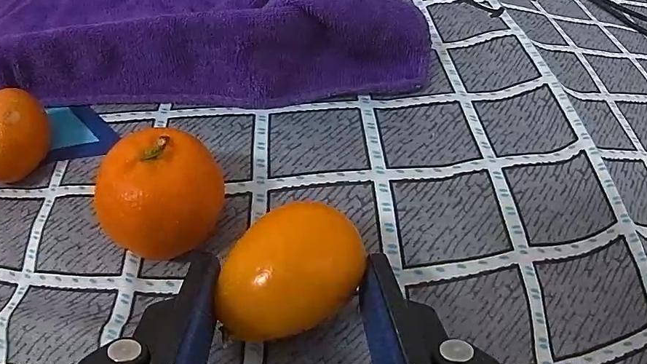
In pixel coordinates, is x of the smooth oval orange fruit at (299, 259) minus x of the tangerine at (157, 183) positive or negative? Format: JSON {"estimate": "positive"}
Would pushing the smooth oval orange fruit at (299, 259) to the left, as seen from the camera, move it toward the tangerine at (157, 183)? Format: JSON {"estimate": "yes"}
If the gripper ignored the item closer to the image's bottom edge, which of the tangerine at (157, 183) or the smooth oval orange fruit at (299, 259) would it pick? Format: JSON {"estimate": "the tangerine"}
Would the smooth oval orange fruit at (299, 259) have a bigger row number than the tangerine at (157, 183) in an image array where row 0 is the top? Format: JSON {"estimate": "yes"}
